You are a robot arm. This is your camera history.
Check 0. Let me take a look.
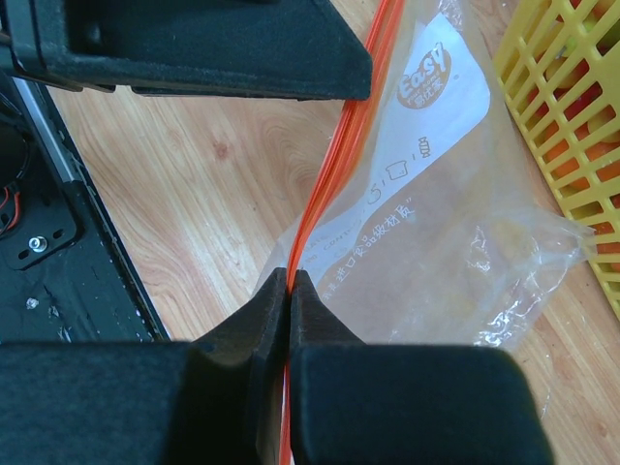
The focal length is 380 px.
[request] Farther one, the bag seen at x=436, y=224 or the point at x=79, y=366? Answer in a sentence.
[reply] Looking at the bag seen at x=436, y=224 and the point at x=79, y=366, the one further back is the bag seen at x=436, y=224.
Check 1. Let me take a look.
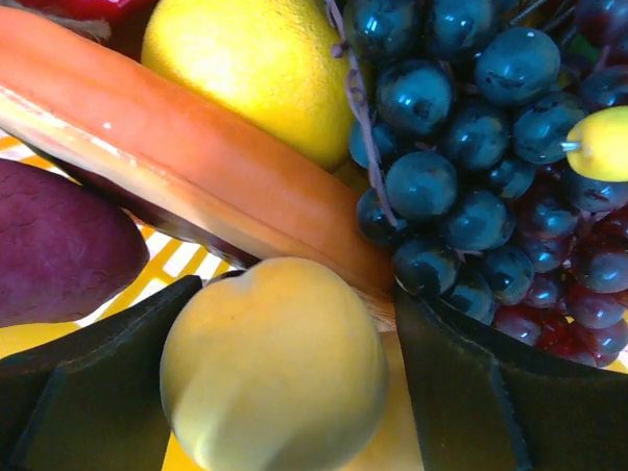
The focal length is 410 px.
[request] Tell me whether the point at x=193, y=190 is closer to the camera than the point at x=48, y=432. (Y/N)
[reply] N
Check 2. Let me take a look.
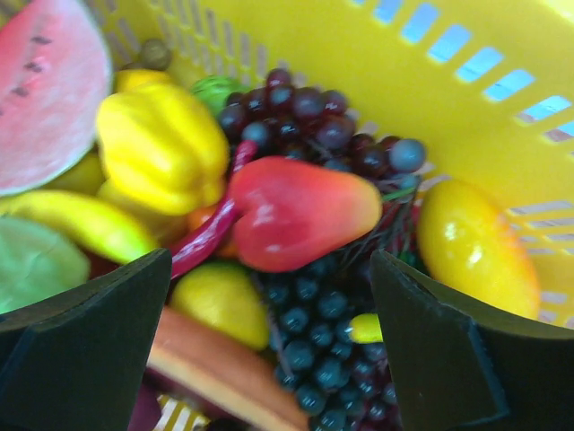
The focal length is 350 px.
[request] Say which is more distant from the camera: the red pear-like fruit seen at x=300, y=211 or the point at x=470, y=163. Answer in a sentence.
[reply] In terms of distance to the camera, between the red pear-like fruit seen at x=300, y=211 and the point at x=470, y=163 the larger belongs to the point at x=470, y=163.
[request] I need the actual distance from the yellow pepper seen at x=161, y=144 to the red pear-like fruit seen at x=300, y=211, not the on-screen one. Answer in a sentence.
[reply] The real-world distance between the yellow pepper seen at x=161, y=144 and the red pear-like fruit seen at x=300, y=211 is approximately 8.7 cm.
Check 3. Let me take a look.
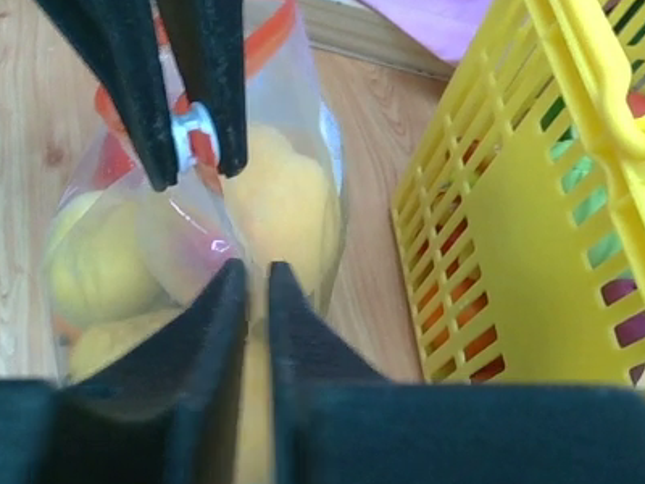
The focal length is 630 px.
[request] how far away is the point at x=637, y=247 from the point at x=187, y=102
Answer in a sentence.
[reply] The distance from the point at x=187, y=102 to the point at x=637, y=247 is 15.7 cm.
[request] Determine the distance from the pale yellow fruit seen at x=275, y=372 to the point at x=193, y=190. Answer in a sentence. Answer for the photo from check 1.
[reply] The estimated distance from the point at x=193, y=190 to the pale yellow fruit seen at x=275, y=372 is 4.8 cm.
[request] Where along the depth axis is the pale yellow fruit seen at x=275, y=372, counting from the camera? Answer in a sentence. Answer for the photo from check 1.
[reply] The pale yellow fruit seen at x=275, y=372 is at a depth of 8.8 cm.
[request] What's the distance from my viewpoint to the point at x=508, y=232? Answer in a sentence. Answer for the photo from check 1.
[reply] From the look of it, the point at x=508, y=232 is 11.2 cm from the camera.
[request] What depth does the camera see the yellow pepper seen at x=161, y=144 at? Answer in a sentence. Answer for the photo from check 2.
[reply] The camera is separated from the yellow pepper seen at x=161, y=144 by 19.4 cm.
